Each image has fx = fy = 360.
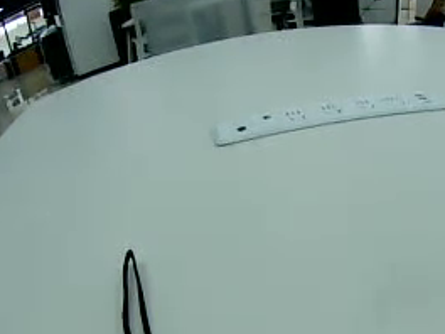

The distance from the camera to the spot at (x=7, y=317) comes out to 222 mm.
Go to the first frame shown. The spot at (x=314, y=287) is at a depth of 189 mm.
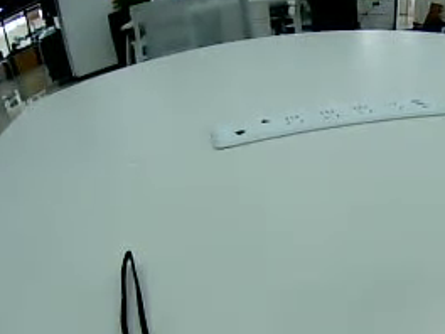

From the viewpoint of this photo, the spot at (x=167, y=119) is 466 mm away.
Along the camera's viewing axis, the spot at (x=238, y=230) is 247 mm out.
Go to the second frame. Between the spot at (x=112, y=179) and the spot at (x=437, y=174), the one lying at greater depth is the spot at (x=112, y=179).
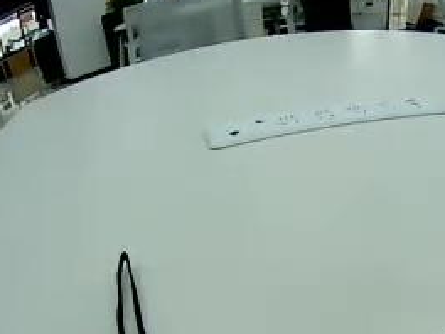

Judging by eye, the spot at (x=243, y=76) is 583 mm from the camera.
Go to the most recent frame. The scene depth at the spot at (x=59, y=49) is 4807 mm.
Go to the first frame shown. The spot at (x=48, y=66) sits 5074 mm from the camera.
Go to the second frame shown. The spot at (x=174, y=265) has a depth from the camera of 229 mm.
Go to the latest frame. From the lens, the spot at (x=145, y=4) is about 1407 mm away.
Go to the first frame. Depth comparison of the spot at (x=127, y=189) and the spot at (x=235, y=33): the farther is the spot at (x=235, y=33).
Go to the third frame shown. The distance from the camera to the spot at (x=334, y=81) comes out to 506 mm.
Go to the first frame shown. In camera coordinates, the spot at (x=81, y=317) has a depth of 207 mm.
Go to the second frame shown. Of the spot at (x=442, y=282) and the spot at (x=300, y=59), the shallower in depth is the spot at (x=442, y=282).
